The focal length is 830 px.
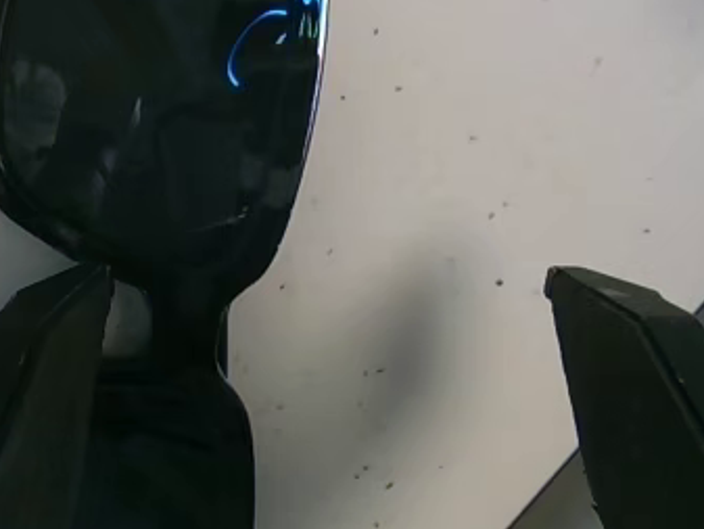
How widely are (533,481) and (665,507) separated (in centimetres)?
11.1

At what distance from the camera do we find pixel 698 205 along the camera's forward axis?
0.653ft

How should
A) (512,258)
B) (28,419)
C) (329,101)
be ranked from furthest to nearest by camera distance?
(512,258), (329,101), (28,419)

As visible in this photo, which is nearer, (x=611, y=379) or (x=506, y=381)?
(x=611, y=379)

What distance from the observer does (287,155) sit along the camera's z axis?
12.3 centimetres

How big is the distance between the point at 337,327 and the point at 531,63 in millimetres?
65

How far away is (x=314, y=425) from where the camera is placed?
172 mm

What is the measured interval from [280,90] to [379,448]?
9.0 cm

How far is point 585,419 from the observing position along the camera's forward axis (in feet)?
0.389

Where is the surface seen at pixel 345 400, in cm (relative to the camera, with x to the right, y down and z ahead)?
(-0.2, 2.8, 17.3)

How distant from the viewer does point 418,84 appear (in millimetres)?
158

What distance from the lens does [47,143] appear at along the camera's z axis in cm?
12.0

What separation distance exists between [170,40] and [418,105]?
0.058 m

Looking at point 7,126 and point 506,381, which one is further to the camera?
point 506,381

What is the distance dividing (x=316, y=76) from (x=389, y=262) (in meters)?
0.056

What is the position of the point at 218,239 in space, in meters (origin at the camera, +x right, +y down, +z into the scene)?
(-0.020, -0.004, 0.124)

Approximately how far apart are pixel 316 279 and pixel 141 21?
6.4 cm

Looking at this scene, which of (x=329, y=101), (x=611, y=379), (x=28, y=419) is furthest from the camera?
(x=329, y=101)

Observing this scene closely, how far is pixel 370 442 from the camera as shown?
18.0cm

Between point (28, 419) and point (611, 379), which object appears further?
point (611, 379)

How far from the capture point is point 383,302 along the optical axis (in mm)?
170

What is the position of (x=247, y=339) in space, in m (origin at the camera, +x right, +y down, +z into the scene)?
(-0.020, 0.014, 0.159)

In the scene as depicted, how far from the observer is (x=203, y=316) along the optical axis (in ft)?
0.434
